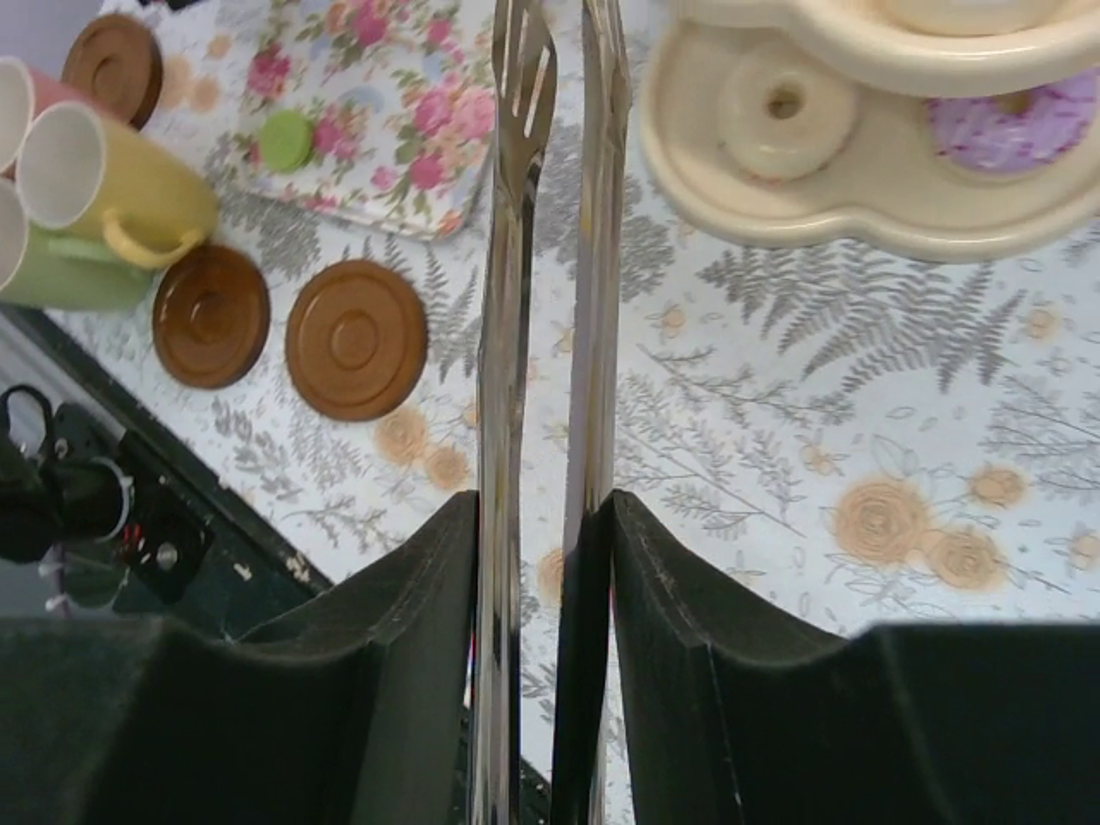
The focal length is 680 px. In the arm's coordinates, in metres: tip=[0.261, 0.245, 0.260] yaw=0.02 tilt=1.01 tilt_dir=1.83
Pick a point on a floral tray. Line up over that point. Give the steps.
Floral tray: pixel (391, 76)
Going straight down, the gripper lands at: (708, 492)
Error right in the image: about -0.205 m
Error up in the image: about 0.282 m
Image right, in the arm's axes = (cos(yaw), sin(yaw)) = (cos(0.02), sin(0.02)) = (1.000, 0.020)
Image up, in the arm's axes = (-sin(yaw), cos(yaw)) = (-0.020, 1.000)
Move = error right * image right + error up * image up = -0.205 * (1.000, 0.020) + 0.282 * (-0.020, 1.000) = (-0.211, 0.278) m
New position = tip + move = (0.261, 0.245) + (-0.211, 0.278) = (0.050, 0.523) m
Distance to move = sqrt((-0.211)^2 + 0.278^2) = 0.349 m
Already lined up (within 0.02 m)? 0.349 >= 0.02, so no
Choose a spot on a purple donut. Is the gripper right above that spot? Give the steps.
Purple donut: pixel (1009, 133)
Going straight down, the gripper lands at: (708, 492)
Error right in the image: about 0.144 m
Error up in the image: about 0.161 m
Image right, in the arm's axes = (cos(yaw), sin(yaw)) = (cos(0.02), sin(0.02)) = (1.000, 0.020)
Image up, in the arm's axes = (-sin(yaw), cos(yaw)) = (-0.020, 1.000)
Move = error right * image right + error up * image up = 0.144 * (1.000, 0.020) + 0.161 * (-0.020, 1.000) = (0.141, 0.164) m
New position = tip + move = (0.261, 0.245) + (0.141, 0.164) = (0.402, 0.409) m
Distance to move = sqrt(0.141^2 + 0.164^2) = 0.216 m
Lined up (within 0.02 m)? 0.216 >= 0.02, so no
